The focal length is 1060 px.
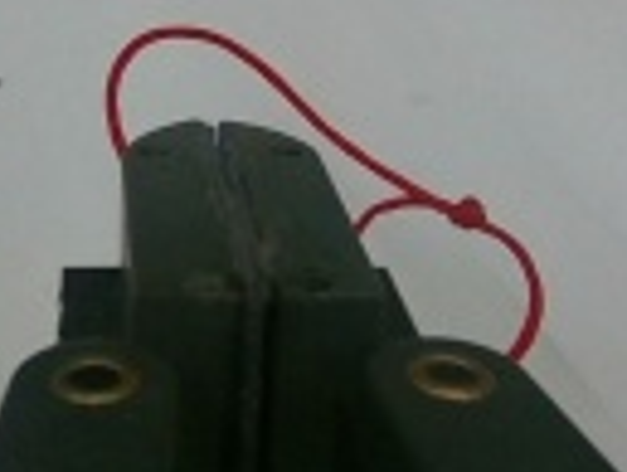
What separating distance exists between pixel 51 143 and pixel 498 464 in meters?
0.14

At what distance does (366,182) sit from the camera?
0.620 feet

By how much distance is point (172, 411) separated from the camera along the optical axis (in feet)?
0.23

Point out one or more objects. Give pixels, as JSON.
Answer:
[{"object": "thin red string", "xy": [415, 197]}]

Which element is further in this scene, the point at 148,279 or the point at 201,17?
the point at 201,17

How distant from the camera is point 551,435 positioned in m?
0.07

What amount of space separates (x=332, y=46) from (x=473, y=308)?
0.06 meters

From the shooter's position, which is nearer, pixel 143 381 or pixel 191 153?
pixel 143 381

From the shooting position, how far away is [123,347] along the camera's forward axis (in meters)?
0.07

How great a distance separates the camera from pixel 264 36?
0.20m

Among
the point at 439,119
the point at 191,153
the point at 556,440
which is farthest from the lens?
the point at 439,119

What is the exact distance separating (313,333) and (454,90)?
12.9 cm

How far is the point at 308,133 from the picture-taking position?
0.19 metres

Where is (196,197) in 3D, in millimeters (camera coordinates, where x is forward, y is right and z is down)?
(92, -10, -3)

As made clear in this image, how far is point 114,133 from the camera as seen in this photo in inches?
7.42

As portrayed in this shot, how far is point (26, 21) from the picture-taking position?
0.656 ft

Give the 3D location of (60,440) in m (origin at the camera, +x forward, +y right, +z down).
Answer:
(0.065, -0.016, 0.013)

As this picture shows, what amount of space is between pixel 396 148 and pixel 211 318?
11.8cm
